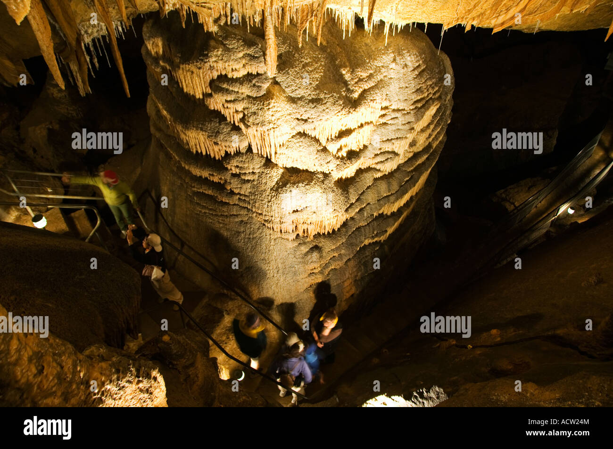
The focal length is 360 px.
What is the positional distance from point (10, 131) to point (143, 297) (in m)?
4.98

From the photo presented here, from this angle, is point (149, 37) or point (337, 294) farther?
point (337, 294)

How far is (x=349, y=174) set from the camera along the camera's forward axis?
5.09 meters

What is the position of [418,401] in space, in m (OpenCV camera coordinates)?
(1.16, 1.83, 3.76)

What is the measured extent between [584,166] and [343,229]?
5.81 metres

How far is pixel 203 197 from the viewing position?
16.6 ft

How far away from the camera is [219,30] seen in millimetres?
4316

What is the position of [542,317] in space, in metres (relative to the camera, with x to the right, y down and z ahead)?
(2.88, 1.14, 4.45)

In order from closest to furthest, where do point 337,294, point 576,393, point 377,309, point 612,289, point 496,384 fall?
point 576,393
point 496,384
point 612,289
point 337,294
point 377,309

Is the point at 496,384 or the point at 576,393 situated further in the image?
the point at 496,384

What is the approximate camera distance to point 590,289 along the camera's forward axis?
445cm

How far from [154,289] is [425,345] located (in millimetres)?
3968

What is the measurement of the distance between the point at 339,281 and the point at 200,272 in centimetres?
211

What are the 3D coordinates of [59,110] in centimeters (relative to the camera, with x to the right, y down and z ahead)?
(-493, -227, 726)

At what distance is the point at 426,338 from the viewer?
541 centimetres

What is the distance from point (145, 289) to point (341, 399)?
3.12 m

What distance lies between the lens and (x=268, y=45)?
4227 millimetres

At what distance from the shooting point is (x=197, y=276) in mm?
5578

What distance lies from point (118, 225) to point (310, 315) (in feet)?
11.1

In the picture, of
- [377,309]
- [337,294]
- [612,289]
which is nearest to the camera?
[612,289]

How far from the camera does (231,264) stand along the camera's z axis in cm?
517

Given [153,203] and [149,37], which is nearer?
[149,37]

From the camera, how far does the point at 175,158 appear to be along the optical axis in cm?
516
